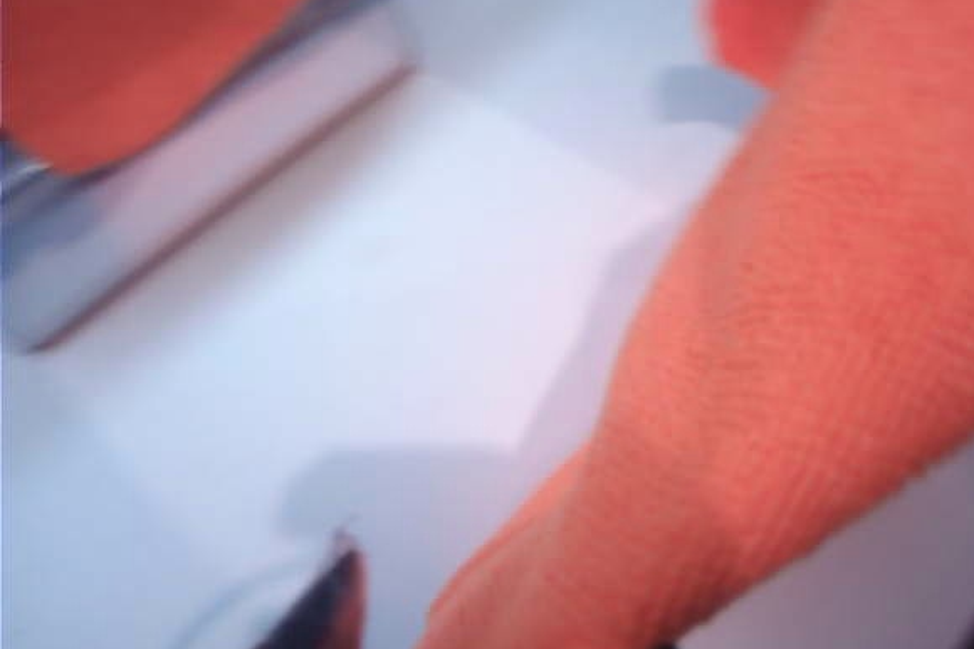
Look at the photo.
### How far off is the orange cloth seen at (864, 296) from the fingertips in each gripper direction? A rough figure will do.
50 millimetres right, 28 millimetres up and 23 millimetres forward to reach the orange cloth seen at (864, 296).

